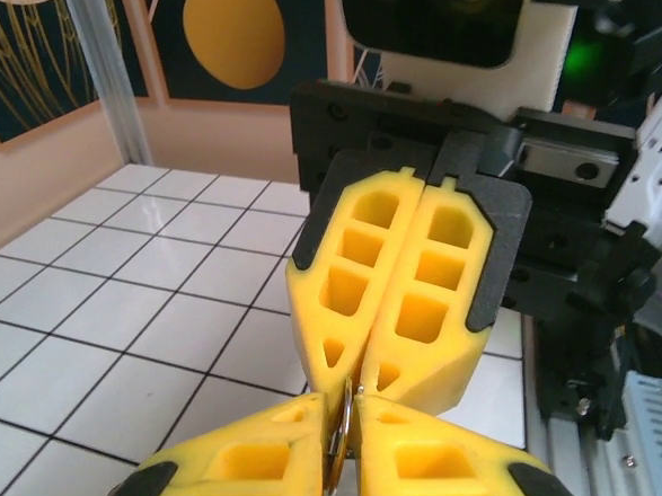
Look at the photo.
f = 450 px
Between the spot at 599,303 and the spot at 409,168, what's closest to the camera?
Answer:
The spot at 409,168.
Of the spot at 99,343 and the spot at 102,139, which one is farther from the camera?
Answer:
The spot at 102,139 is deeper.
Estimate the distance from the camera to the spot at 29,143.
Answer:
Estimated at 70.0 cm.
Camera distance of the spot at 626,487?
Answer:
Roughly 33.8 cm.
